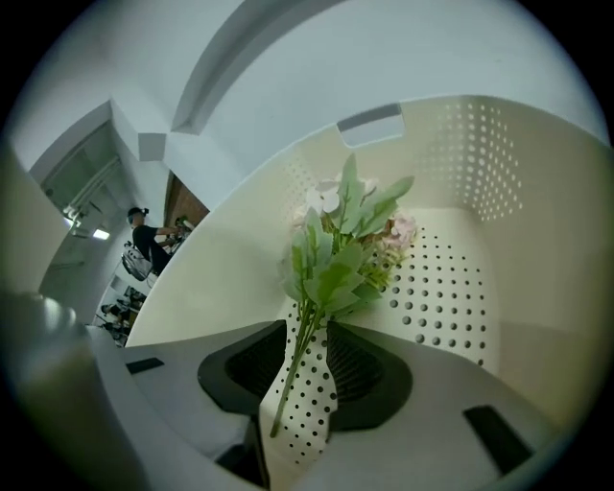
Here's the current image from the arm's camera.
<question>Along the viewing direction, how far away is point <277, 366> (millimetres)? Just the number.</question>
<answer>87</answer>
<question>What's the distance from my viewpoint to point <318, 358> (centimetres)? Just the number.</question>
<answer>12.7</answer>
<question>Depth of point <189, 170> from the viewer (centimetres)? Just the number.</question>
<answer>81.5</answer>
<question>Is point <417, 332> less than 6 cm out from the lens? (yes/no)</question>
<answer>no</answer>
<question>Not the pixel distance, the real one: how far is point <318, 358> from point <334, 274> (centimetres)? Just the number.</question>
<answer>9.5</answer>
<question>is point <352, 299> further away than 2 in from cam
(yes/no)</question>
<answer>yes</answer>
